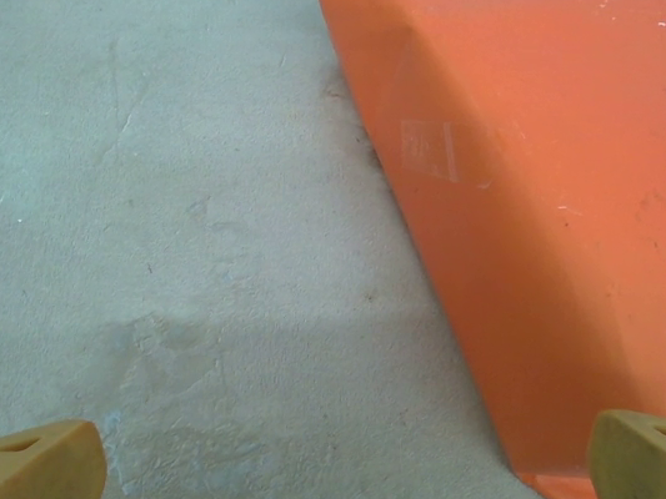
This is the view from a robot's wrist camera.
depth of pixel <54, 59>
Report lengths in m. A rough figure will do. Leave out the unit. 0.24
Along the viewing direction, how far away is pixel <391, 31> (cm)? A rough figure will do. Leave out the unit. 18
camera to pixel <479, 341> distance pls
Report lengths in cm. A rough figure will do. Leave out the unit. 16
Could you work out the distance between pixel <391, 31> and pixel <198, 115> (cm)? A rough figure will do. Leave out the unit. 10
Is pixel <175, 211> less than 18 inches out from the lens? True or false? true
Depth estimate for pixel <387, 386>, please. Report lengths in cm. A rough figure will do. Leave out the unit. 17
